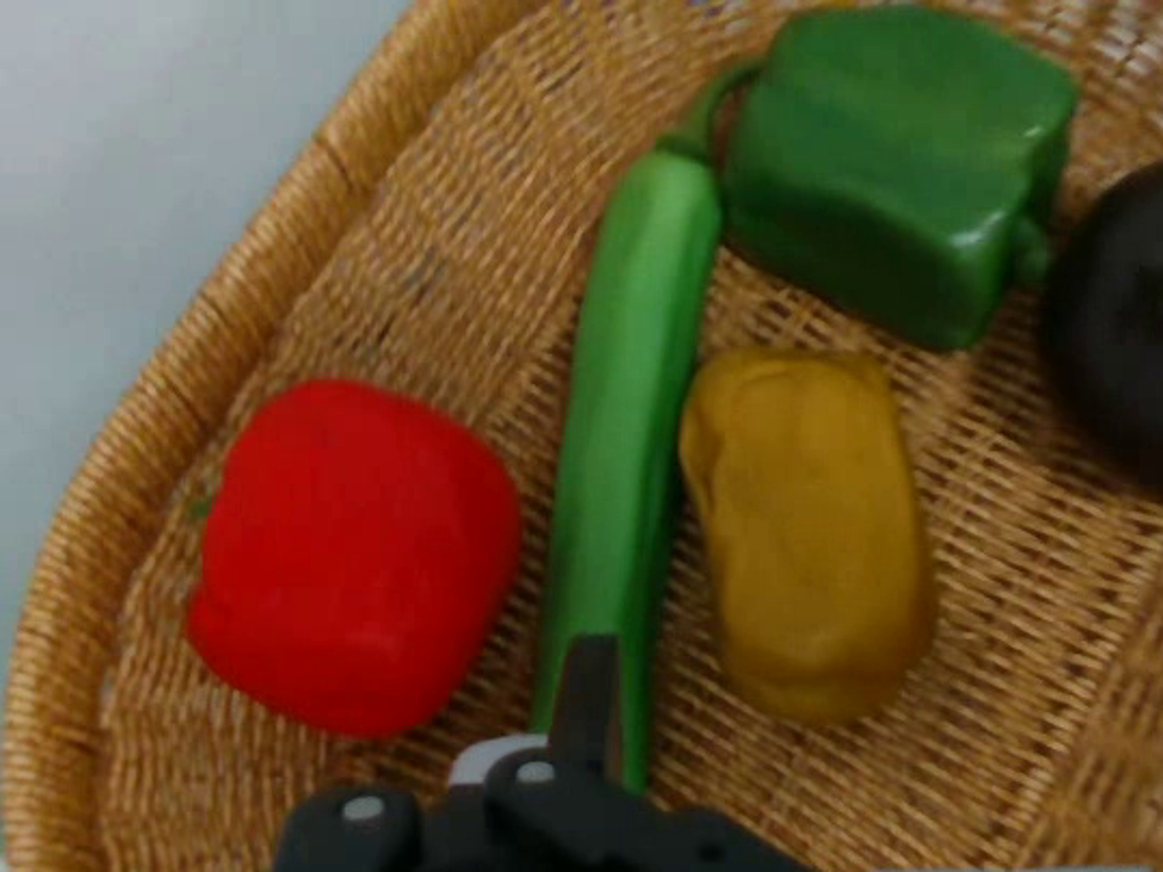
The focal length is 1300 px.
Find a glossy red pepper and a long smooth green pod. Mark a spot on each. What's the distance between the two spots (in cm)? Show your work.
Glossy red pepper: pixel (346, 551), depth ≈ 27.1 cm
Long smooth green pod: pixel (624, 432), depth ≈ 31.6 cm
Offset in the image plane ≈ 6.2 cm
Depth offset = 31.6 - 27.1 = 4.5 cm
Distance = sqrt(offset in the image plane^2 + depth offset^2) = sqrt(6.2^2 + 4.5^2) = 7.7 cm
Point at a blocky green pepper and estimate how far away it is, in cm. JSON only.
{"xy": [907, 162], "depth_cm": 30.4}
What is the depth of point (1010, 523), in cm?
33.4
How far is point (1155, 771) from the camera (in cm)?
30.8
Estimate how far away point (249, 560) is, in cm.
27.1
